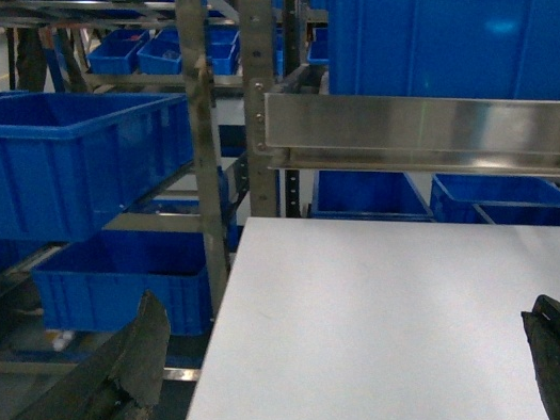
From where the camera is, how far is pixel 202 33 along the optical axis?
0.648m

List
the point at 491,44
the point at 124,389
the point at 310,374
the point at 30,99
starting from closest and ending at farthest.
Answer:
1. the point at 124,389
2. the point at 310,374
3. the point at 491,44
4. the point at 30,99

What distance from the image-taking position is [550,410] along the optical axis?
0.283 ft

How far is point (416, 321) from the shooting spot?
46.0 cm

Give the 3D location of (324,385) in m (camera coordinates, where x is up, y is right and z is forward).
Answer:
(-0.162, 0.041, 0.391)

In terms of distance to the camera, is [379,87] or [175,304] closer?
[379,87]

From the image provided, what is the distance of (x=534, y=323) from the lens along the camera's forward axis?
9.3 cm

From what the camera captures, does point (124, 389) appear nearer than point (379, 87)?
Yes

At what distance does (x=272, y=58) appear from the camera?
0.666 metres

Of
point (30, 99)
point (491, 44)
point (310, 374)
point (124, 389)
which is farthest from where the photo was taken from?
point (30, 99)

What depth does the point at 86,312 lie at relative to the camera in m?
1.073

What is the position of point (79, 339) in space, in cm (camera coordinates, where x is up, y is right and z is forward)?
(-33.9, -52.0, 115.4)

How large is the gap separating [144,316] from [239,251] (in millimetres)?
493

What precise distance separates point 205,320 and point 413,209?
2.273 feet

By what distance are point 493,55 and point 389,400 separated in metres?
0.431

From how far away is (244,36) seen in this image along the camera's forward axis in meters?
0.655

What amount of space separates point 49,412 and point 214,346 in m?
0.380

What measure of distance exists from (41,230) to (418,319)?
54.7 centimetres

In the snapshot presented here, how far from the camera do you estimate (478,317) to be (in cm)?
46.1

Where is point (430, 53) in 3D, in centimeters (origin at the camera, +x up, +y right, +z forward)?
(19.7, 18.9, 53.8)

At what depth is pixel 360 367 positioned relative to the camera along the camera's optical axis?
408 mm

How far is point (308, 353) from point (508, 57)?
435 millimetres

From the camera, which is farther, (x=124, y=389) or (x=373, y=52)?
(x=373, y=52)
